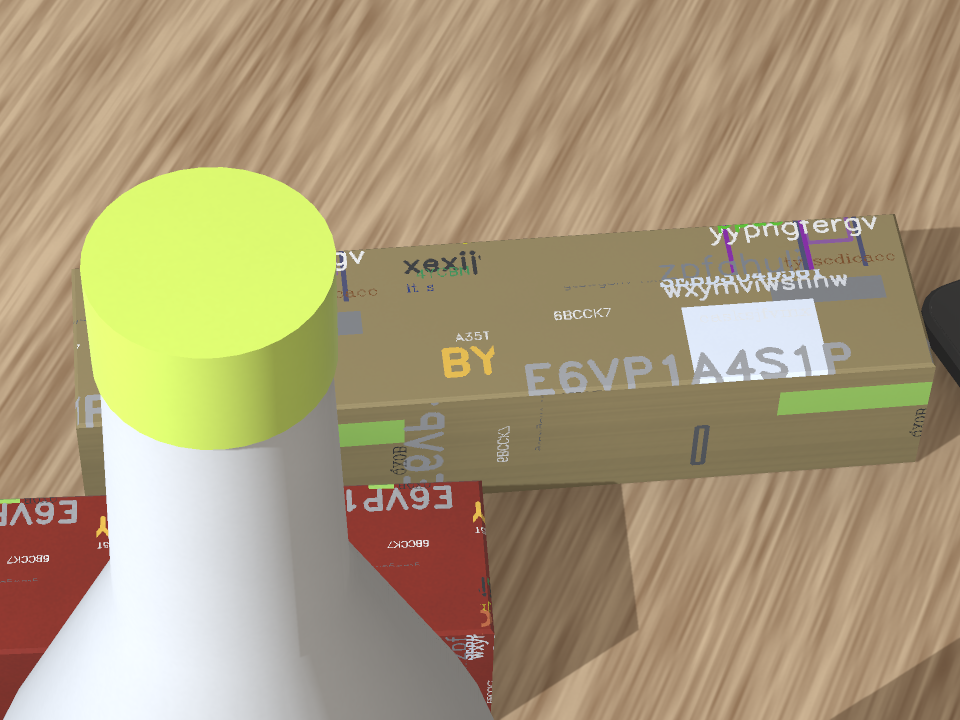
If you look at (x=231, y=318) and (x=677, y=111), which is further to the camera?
(x=677, y=111)

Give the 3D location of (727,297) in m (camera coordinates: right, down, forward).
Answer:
(0.058, -0.015, 0.697)

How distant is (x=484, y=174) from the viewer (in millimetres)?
772

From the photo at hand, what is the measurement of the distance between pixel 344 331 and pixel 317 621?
0.990 feet

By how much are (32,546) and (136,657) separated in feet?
0.852

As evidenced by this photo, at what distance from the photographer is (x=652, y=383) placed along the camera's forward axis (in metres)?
0.680

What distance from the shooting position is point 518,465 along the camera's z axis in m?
0.698

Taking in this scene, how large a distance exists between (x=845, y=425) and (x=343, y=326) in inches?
4.72

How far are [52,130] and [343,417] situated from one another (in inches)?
5.86

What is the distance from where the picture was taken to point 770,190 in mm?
770

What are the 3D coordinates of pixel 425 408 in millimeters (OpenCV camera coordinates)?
(-12, 11, 677)

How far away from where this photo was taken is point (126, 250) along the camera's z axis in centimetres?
35.1

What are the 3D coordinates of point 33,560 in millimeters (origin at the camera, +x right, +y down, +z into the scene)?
(-97, 43, 645)

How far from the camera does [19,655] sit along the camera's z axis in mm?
631

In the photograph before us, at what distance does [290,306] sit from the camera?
1.134 ft

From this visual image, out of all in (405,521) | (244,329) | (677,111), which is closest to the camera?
(244,329)

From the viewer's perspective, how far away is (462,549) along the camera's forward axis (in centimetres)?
64.9

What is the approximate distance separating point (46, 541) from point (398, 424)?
3.38 inches

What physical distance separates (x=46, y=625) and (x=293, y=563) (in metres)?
0.269

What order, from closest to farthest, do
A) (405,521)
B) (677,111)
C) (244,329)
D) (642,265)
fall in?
(244,329) < (405,521) < (642,265) < (677,111)

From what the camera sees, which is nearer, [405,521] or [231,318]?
[231,318]

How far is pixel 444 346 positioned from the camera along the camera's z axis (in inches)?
26.99
